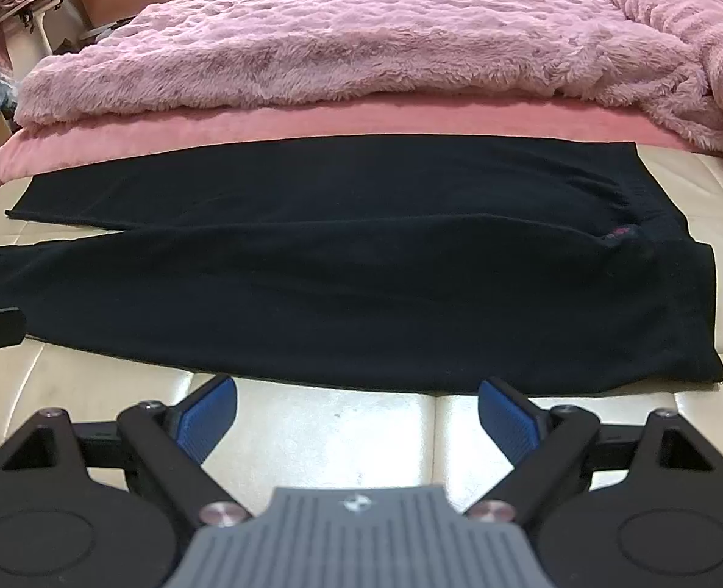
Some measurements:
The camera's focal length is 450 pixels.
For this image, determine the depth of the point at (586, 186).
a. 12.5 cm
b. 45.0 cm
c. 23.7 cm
b.

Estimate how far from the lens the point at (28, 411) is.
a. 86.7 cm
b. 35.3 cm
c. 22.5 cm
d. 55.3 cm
b.

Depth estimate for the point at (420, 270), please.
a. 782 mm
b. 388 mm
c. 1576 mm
b.

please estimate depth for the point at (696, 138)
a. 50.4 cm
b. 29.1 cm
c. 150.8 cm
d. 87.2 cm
a.

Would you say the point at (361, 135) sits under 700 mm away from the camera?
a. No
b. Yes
b.

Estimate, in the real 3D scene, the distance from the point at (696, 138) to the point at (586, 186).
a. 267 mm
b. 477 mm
a.

